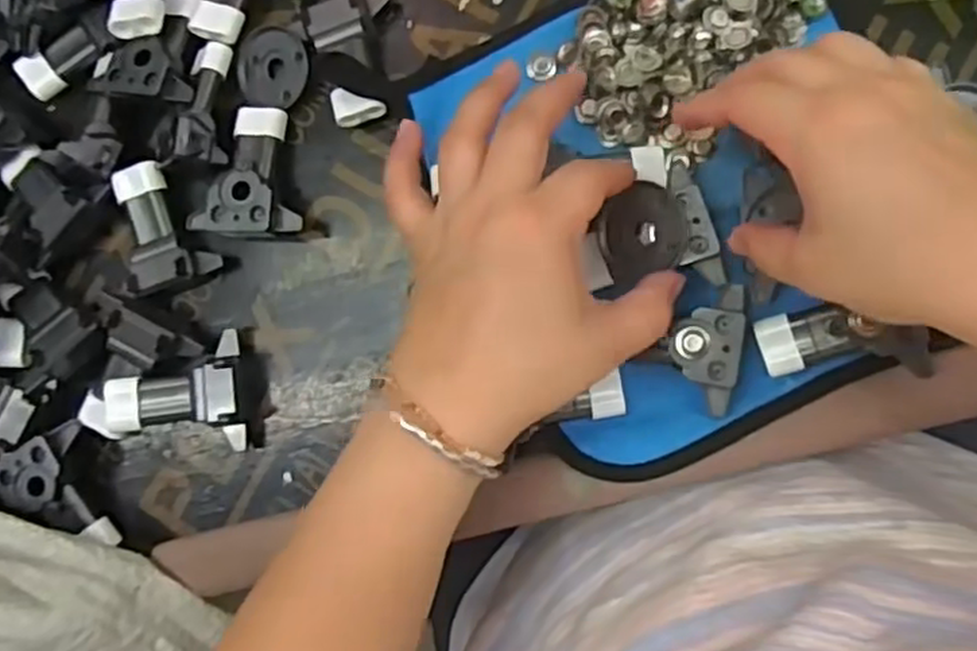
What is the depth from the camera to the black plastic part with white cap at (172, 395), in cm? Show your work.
Opposite edges: (76, 421), (243, 421)
Actual size across the line of sight ≈ 8.1 cm
Size in pixels = 243 - 76 = 167 px
Focal length ≈ 800 px
Depth = focal length · actual size / size in pixels = 800 · 8.1 / 167 = 38.8 cm
